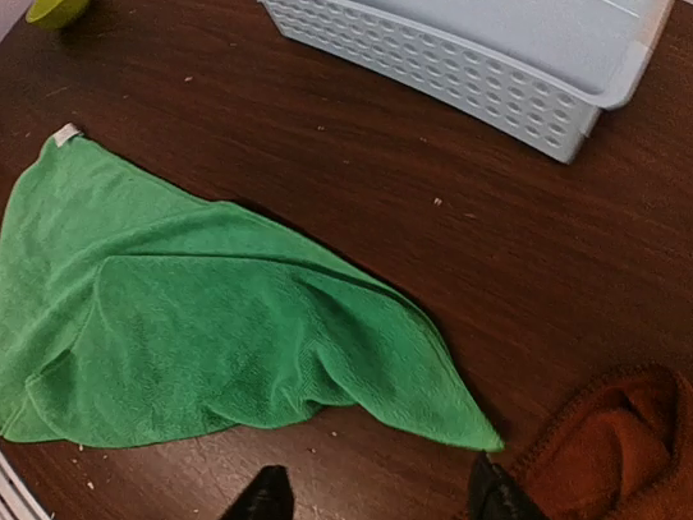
[request] Looking at this photo, what's the depth of the spot at pixel (679, 368), in centimeters? Round it. Digits only.
[reply] 21
[request] how far away is the spot at pixel (572, 88) from the camera in this shot
(Unit: centimeters) Round it. Digits only.
[reply] 19
[request] I need the depth offset of the spot at pixel (55, 151) relative to the spot at pixel (478, 265), please. (Unit: centimeters) Round it. Digits only.
[reply] 13
[request] Has the spot at pixel (455, 136) got more than 10 cm of space between it and the camera?
[reply] yes
[request] Where along the depth axis is the spot at pixel (261, 304), counting from the camera, in centimeters? Round it. Digits only.
[reply] 27
[request] Measure how far the spot at pixel (261, 304) and the spot at pixel (244, 386) are from each other. (Unit: centimeters) Round it. Digits only.
[reply] 5
